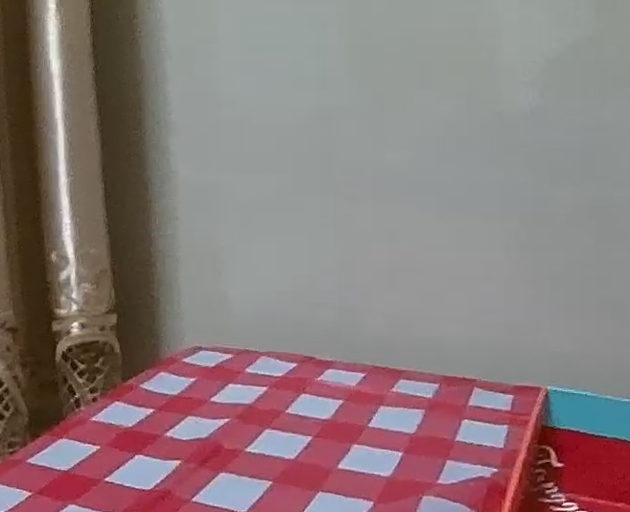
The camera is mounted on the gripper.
Q: how far away is the surface at (501, 116) from the camera in this shot
[a] 0.313 m [b] 0.548 m
A: [b] 0.548 m
Q: how much farther is the surface at (386, 279) compared to the surface at (153, 489)
[a] 0.901 m [b] 0.473 m [c] 0.249 m
A: [c] 0.249 m
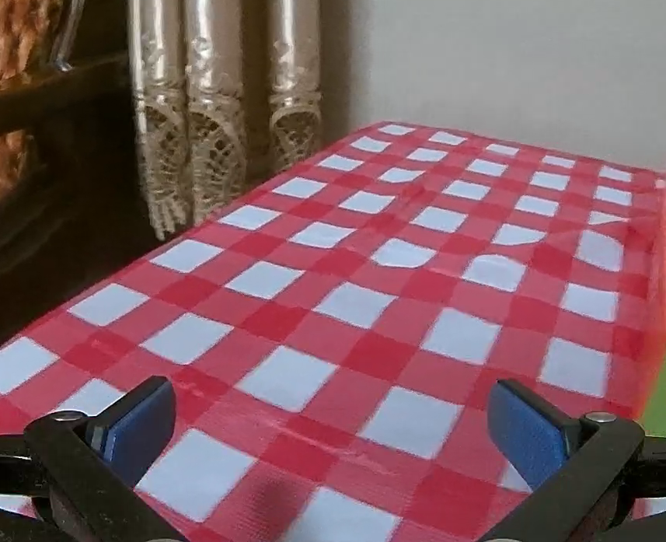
Q: how far away is the surface at (661, 89) from the camera in this shot
[a] 1.111 m [b] 0.231 m [c] 0.506 m [d] 0.105 m
A: [c] 0.506 m
Q: how much farther is the surface at (86, 75) compared to the surface at (635, 357)
[a] 1.191 m [b] 0.648 m [c] 2.188 m [d] 0.353 m
A: [d] 0.353 m
